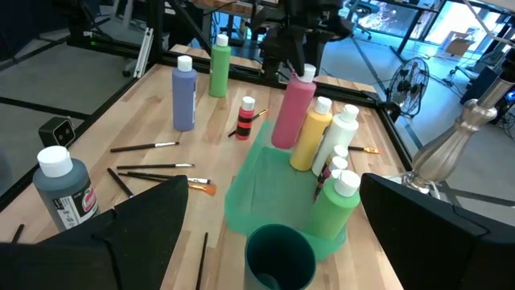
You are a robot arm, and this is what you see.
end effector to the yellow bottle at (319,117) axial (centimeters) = 36.4
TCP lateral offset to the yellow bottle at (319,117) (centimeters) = 10.3 right
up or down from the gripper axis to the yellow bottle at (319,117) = down
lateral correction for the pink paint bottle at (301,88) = right
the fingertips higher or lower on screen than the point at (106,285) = higher
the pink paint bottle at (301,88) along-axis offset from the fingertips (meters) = 0.350
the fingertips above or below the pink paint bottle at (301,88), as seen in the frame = below
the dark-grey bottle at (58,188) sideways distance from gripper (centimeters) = 22.2 left
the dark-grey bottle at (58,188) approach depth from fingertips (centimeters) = 14.4
